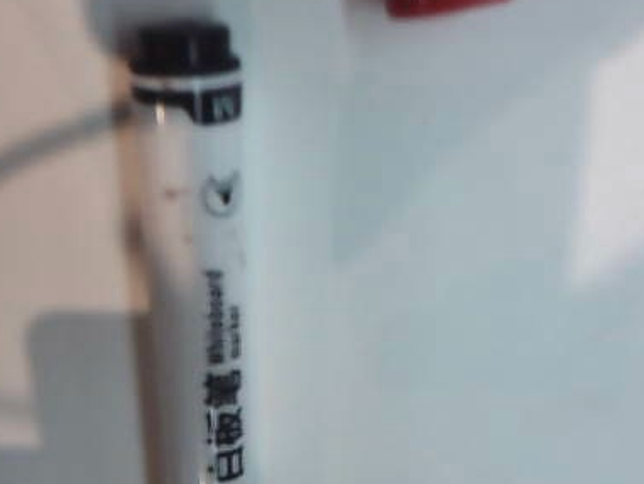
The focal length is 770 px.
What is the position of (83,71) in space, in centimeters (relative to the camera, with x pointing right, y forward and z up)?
(-3.5, 11.0, 2.5)

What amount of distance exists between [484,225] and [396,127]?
2.1cm

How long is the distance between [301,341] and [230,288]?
2.0 centimetres

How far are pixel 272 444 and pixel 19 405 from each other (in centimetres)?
4.6

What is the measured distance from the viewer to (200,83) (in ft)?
0.33

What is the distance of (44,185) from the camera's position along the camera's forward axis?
0.12 m

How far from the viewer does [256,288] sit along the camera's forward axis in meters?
0.12

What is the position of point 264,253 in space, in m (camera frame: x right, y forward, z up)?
(-0.009, 0.121, -0.002)

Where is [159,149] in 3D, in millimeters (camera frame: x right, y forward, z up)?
(-22, 103, 12)

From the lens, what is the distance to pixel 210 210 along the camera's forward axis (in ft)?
0.35

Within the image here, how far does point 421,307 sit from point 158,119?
52 mm

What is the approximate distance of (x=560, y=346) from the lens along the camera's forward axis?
127mm

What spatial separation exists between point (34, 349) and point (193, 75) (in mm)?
59

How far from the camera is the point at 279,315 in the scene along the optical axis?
0.12 meters

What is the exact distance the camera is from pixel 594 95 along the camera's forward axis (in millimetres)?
112

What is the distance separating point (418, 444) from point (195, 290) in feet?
0.17

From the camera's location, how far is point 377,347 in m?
0.13

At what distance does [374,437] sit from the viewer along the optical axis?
5.29 inches
